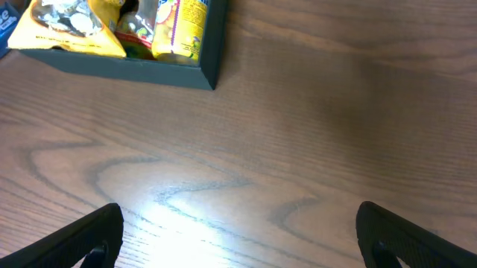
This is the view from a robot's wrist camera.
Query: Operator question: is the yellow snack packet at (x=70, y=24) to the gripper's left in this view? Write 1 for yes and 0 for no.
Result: 1
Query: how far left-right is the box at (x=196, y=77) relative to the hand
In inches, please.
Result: From here, 1.7 in left.
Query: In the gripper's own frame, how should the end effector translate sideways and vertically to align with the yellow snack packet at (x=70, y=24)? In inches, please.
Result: The gripper should go 6.6 in left and 2.8 in up.
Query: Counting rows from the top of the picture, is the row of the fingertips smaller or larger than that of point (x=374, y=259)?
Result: The row number is smaller for the fingertips.
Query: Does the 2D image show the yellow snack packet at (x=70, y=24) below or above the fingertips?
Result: In the 2D image, the yellow snack packet at (x=70, y=24) is above the fingertips.
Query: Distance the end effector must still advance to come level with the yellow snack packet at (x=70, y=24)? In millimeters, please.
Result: 191 mm forward.
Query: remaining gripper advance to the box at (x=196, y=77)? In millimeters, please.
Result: Something like 184 mm.
